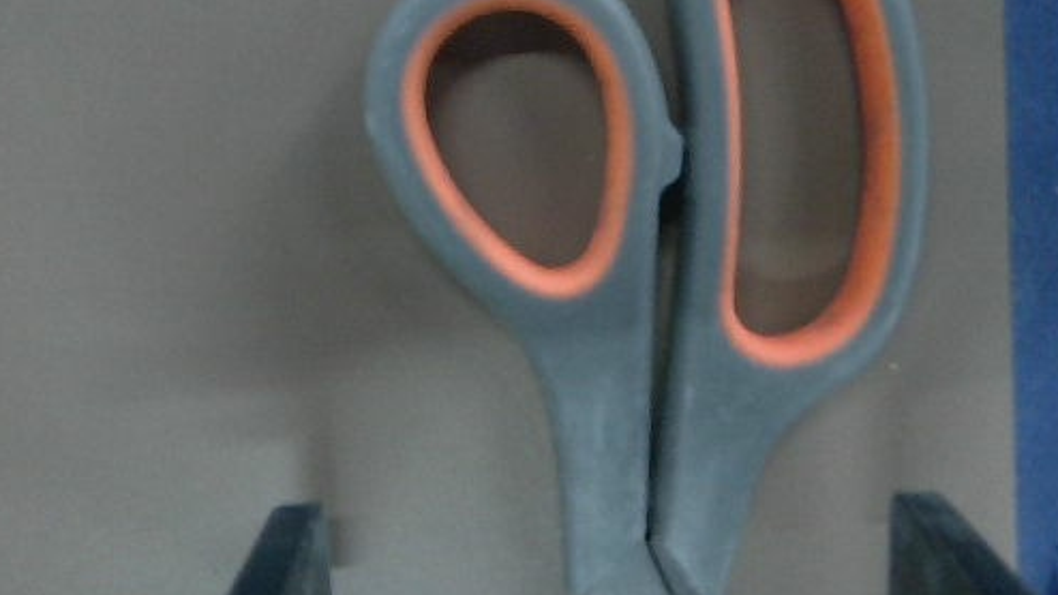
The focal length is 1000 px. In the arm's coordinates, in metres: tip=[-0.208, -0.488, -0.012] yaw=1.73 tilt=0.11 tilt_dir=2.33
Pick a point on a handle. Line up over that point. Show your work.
Handle: pixel (742, 384)
Where the gripper would land: (603, 530)
Gap right in the picture ≈ 0.018 m
Gap up in the picture ≈ 0.028 m
Picture right, in the arm's axes = (cos(yaw), sin(yaw)) = (cos(1.73), sin(1.73)) = (-0.159, 0.987)
Picture up, in the arm's axes = (-sin(yaw), cos(yaw)) = (-0.987, -0.159)
Move = gap right × picture right + gap up × picture up = 0.018 × (-0.159, 0.987) + 0.028 × (-0.987, -0.159) = (-0.030, 0.013) m
Goal = tip + move = (-0.208, -0.488) + (-0.030, 0.013) = (-0.238, -0.475) m
Length of the move = √((-0.030)² + 0.013²) = 0.033 m
Lined up already (within 0.02 m)? 0.033 ≥ 0.02, so no
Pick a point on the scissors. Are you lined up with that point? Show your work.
Scissors: pixel (656, 510)
Where the gripper would land: (603, 530)
Gap right in the picture ≈ 0.006 m
Gap up in the picture ≈ 0.009 m
Picture right, in the arm's axes = (cos(yaw), sin(yaw)) = (cos(1.73), sin(1.73)) = (-0.159, 0.987)
Picture up, in the arm's axes = (-sin(yaw), cos(yaw)) = (-0.987, -0.159)
Move = gap right × picture right + gap up × picture up = 0.006 × (-0.159, 0.987) + 0.009 × (-0.987, -0.159) = (-0.010, 0.004) m
Goal = tip + move = (-0.208, -0.488) + (-0.010, 0.004) = (-0.218, -0.484) m
Length of the move = √((-0.010)² + 0.004²) = 0.011 m
Lined up (within 0.02 m)? 0.011 < 0.02, so yes
